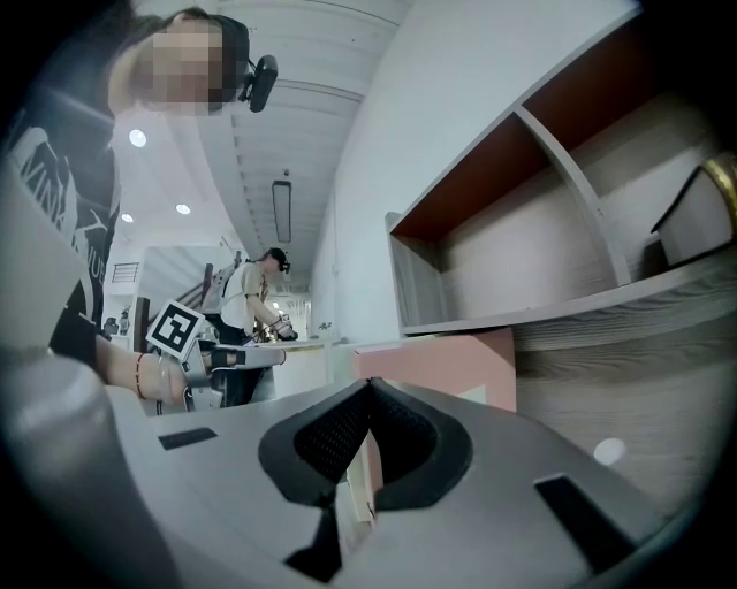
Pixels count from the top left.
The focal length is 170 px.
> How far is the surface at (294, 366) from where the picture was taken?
78.5 centimetres
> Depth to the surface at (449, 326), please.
21.5 centimetres
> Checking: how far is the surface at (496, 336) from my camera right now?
21.0 centimetres
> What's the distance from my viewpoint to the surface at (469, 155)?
17.2 centimetres
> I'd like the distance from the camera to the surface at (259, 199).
191.2 centimetres
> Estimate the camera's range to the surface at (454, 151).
32.8 centimetres
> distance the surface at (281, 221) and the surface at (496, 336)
238.9 centimetres
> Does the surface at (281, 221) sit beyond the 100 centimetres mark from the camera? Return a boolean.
True
